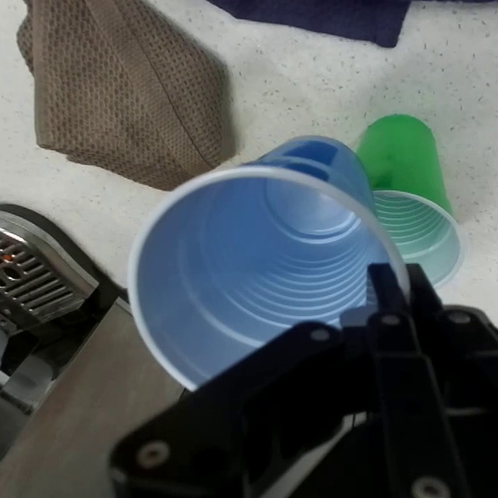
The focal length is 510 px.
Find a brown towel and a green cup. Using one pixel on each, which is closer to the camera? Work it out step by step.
Brown towel: pixel (129, 80), depth ≈ 35.4 cm
Green cup: pixel (397, 153), depth ≈ 32.2 cm
Depths: 32.2 < 35.4
Answer: green cup
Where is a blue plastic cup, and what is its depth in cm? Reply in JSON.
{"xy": [261, 241], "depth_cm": 25.0}
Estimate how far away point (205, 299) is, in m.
0.206
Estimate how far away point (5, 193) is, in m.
0.517
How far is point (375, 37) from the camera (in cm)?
33.6
